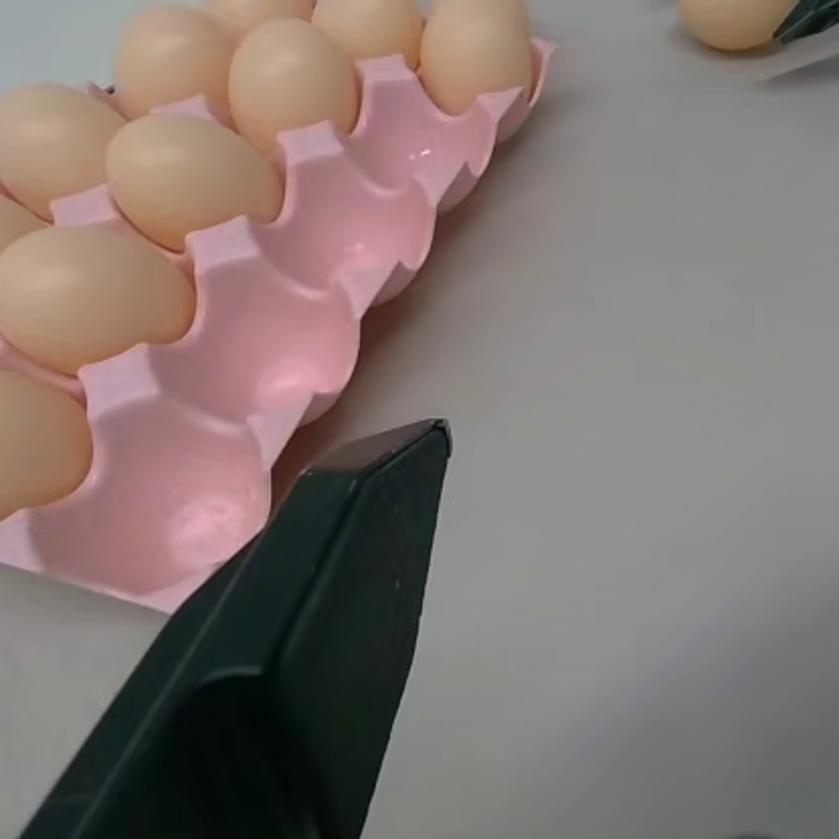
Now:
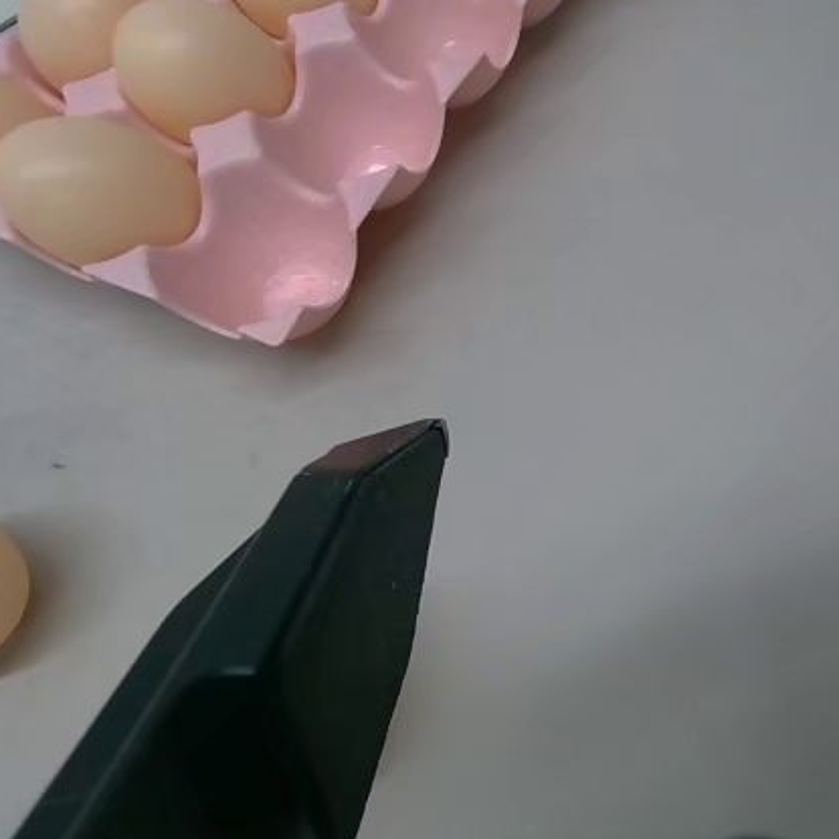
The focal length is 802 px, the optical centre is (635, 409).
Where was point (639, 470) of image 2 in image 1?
[598, 707]
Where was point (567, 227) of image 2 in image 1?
[496, 430]
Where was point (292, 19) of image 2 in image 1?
[189, 236]
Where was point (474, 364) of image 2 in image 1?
hidden
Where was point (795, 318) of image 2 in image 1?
[743, 512]
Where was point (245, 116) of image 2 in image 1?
[140, 348]
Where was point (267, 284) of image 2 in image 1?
[171, 525]
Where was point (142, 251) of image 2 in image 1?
[22, 515]
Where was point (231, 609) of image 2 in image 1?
on the gripper
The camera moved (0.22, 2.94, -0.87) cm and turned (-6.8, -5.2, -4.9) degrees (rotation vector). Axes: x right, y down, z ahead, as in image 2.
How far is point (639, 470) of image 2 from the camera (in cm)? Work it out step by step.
Same point in image 1: (598, 707)
Lens distortion: small
Without the rotation = (598, 707) rotated by (6.8, 5.2, 4.9) degrees = (650, 602)
Disparity in y = 602 - 470 = 132 px
Pixels from centre = 602 - 409 = 193 px
Depth = (focal length * move down - pixels from centre * move ahead) / disparity = (802 * 2.94 - 193 * (-0.87)) / 132 = (2357.88 - (-167.91)) / 132 = 2525.79 / 132 = 19.1 cm
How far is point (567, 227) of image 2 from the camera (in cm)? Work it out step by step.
Same point in image 1: (496, 430)
Lens distortion: small
Without the rotation = (496, 430) rotated by (6.8, 5.2, 4.9) degrees = (572, 326)
Disparity in y = 326 - 227 = 99 px
Pixels from centre = 326 - 409 = -83 px
Depth = (focal length * move down - pixels from centre * move ahead) / disparity = (802 * 2.94 - (-83) * (-0.87)) / 99 = (2357.88 - 72.21) / 99 = 2285.67 / 99 = 23.1 cm
